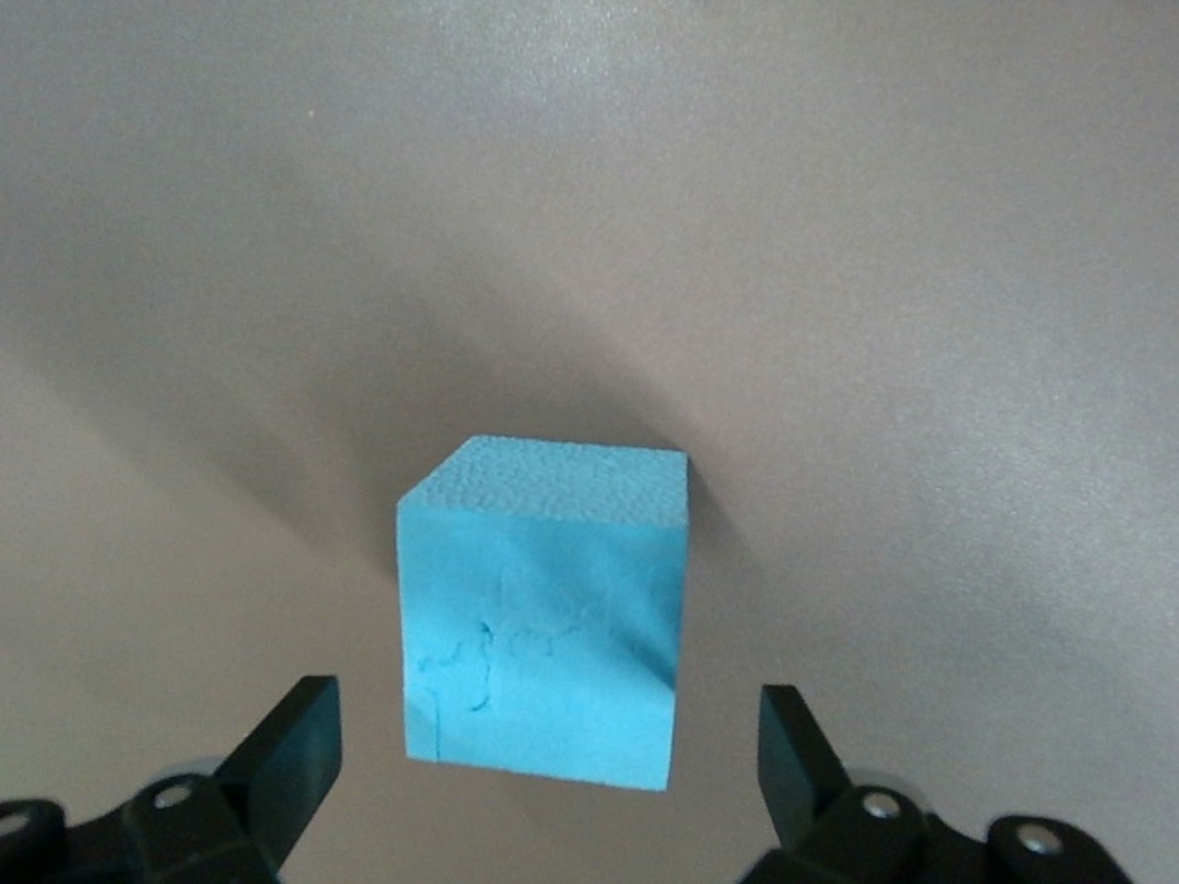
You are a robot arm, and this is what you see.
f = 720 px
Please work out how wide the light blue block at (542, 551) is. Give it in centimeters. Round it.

6

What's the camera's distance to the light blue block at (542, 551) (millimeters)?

141

